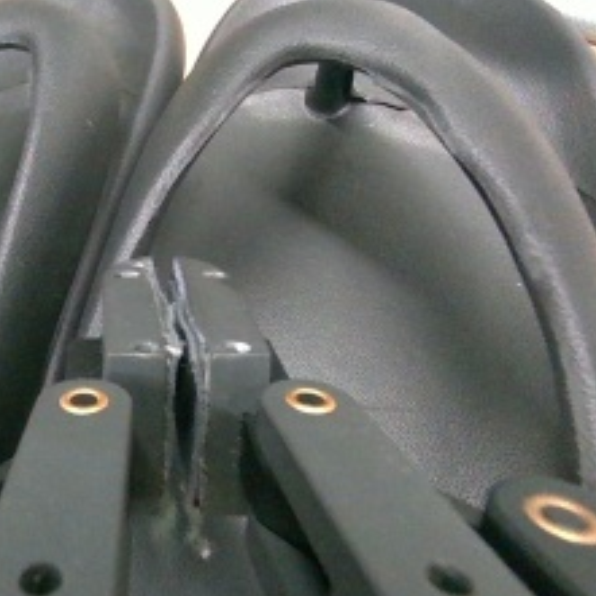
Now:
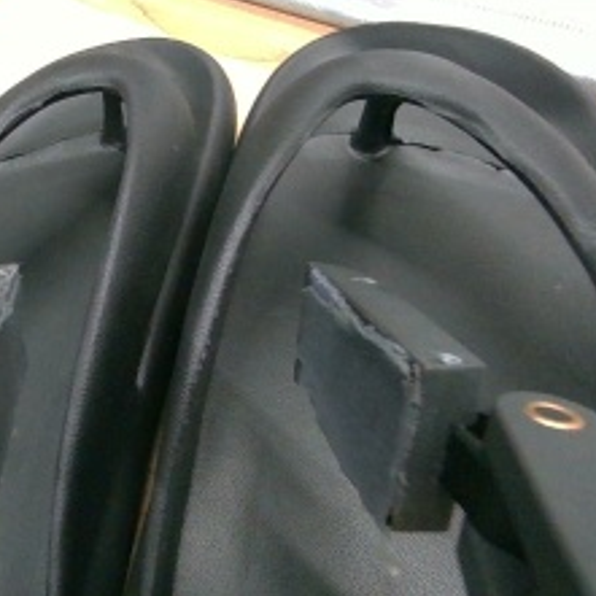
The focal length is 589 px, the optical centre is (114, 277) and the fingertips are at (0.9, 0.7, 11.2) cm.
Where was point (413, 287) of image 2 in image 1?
[355, 276]
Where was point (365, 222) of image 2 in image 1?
[312, 197]
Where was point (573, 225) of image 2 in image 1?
[522, 245]
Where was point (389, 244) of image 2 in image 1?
[337, 224]
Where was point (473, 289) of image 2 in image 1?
[423, 284]
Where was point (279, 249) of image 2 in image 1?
[212, 226]
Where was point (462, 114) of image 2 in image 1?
[411, 91]
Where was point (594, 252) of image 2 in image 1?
[542, 281]
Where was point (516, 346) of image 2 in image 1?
[463, 348]
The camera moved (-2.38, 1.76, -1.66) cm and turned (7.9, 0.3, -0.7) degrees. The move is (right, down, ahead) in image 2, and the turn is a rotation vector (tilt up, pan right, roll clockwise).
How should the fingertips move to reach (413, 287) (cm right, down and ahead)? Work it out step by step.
Match in image 1: (355, 276)
Lens distortion: small
Corrected for the turn = (355, 276) rotated by (-7.9, -0.3, 0.7) degrees = (353, 361)
Shift in y = 361 − 287 = 74 px
Pixels from centre = 361 − 277 = 84 px
Depth = (focal length × move down − pixels from centre × move ahead) ÷ shift = (589 × 1.76 − 84 × (-1.66)) ÷ 74 = (1036.64 − (-139.44)) ÷ 74 = 1176.08 ÷ 74 = 15.9 cm
Right of the camera = (x − centre x) × depth ÷ focal length = (413 − 114) × 15.9 ÷ 589 = 8.1 cm
Down from the camera = (y − centre y) × depth ÷ focal length = (287 − 277) × 15.9 ÷ 589 = 0.3 cm
From the fingertips = (right, down, depth) − fingertips = (8.1, 0.3, 15.9) − (0.9, 0.7, 11.2) = (7.2, -0.4, 4.7) cm
Is that point where the fingertips would close? no
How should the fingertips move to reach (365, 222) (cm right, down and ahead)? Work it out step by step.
Match in image 1: (312, 197)
Lens distortion: small
Corrected for the turn = (312, 197) rotated by (-7.9, -0.3, 0.7) degrees = (307, 281)
Shift in y = 281 − 222 = 59 px
Pixels from centre = 281 − 277 = 4 px
Depth = (focal length × move down − pixels from centre × move ahead) ÷ shift = (589 × 1.76 − 4 × (-1.66)) ÷ 59 = (1036.64 − (-6.64)) ÷ 59 = 1043.28 ÷ 59 = 17.7 cm
Right of the camera = (x − centre x) × depth ÷ focal length = (365 − 114) × 17.7 ÷ 589 = 7.5 cm
Down from the camera = (y − centre y) × depth ÷ focal length = (222 − 277) × 17.7 ÷ 589 = -1.7 cm
From the fingertips = (right, down, depth) − fingertips = (7.5, -1.7, 17.7) − (0.9, 0.7, 11.2) = (6.6, -2.4, 6.5) cm
Is that point where the fingertips would close? no
